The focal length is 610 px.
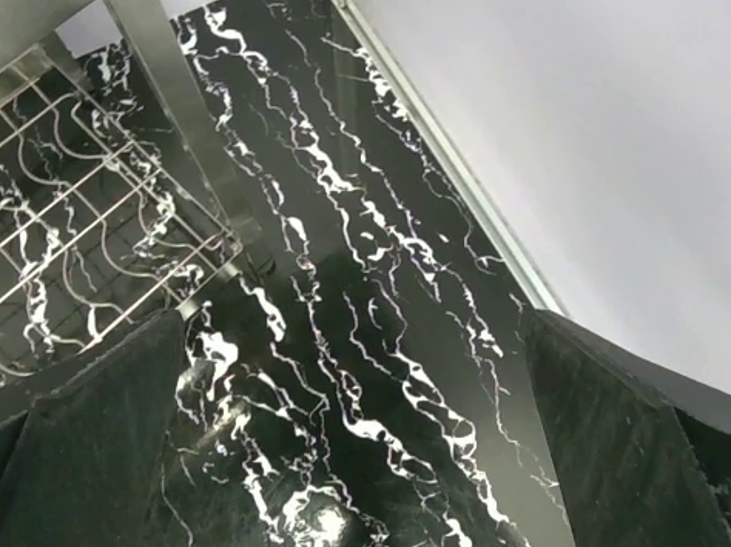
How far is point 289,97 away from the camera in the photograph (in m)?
0.60

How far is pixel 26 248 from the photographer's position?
0.55 m

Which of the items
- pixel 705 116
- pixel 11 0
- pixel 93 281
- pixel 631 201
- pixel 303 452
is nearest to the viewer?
pixel 11 0

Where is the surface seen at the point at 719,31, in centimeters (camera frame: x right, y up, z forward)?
(16.1, 11.0, 26.9)

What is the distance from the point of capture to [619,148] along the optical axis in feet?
1.22

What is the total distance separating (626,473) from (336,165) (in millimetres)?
504

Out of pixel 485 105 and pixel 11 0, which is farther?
pixel 485 105

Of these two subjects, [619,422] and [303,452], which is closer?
[619,422]

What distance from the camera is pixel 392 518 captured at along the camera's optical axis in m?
0.48

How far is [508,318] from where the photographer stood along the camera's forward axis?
1.743 feet

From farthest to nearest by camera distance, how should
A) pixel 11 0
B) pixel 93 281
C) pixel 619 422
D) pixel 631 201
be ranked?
1. pixel 93 281
2. pixel 631 201
3. pixel 11 0
4. pixel 619 422

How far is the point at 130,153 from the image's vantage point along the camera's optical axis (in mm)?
579

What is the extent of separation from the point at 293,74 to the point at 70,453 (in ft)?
1.86

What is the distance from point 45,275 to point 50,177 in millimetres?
99

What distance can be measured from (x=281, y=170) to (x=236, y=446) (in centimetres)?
25.3

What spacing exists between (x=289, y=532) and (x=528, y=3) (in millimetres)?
420

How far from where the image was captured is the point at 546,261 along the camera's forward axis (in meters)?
0.53

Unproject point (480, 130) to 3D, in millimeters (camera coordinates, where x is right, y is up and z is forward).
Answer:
(100, 125, 522)

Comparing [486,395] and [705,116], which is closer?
[705,116]

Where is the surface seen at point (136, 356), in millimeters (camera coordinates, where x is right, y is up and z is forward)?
(-45, -16, 120)

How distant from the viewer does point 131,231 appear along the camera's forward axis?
55.3 cm

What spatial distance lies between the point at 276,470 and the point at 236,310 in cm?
13.9

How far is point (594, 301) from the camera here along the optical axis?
0.49m
